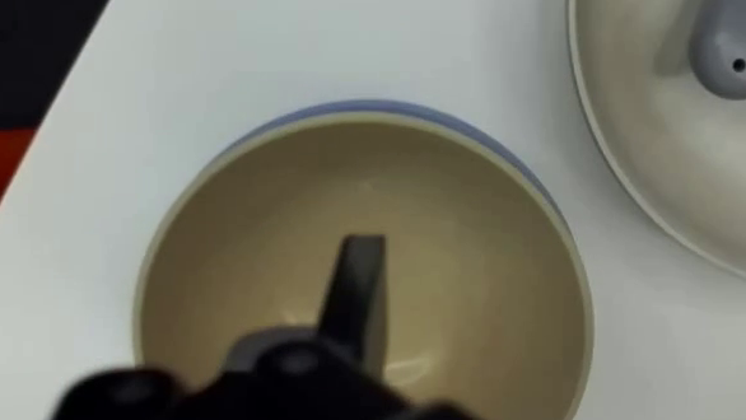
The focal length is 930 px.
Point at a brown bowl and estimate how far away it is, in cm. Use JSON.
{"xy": [474, 253], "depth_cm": 36.0}
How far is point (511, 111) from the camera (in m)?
0.38
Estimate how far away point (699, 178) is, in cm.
37.0
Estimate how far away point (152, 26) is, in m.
0.37
